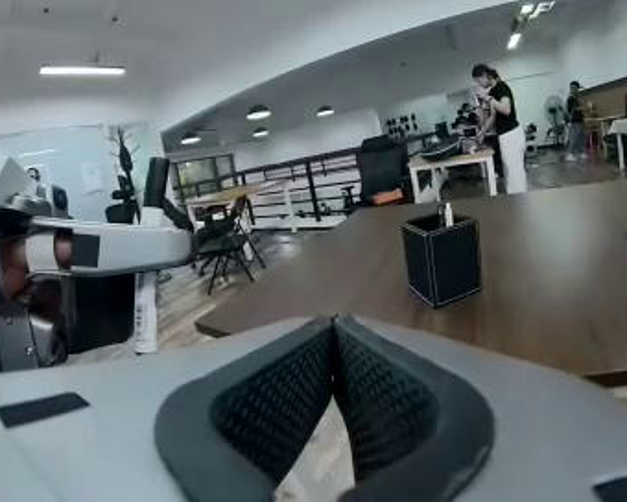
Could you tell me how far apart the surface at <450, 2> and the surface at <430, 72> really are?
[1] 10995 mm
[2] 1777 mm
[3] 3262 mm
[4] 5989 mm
[3]
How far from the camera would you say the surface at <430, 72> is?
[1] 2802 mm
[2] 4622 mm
[2]
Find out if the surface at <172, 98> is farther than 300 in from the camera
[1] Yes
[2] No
[2]
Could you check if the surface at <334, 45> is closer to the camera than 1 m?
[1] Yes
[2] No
[2]
